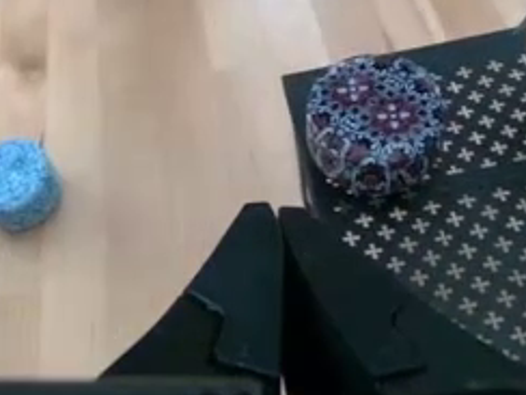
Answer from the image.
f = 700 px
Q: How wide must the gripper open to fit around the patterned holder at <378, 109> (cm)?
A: 6.2 centimetres
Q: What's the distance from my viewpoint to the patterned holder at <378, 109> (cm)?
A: 32.6 centimetres
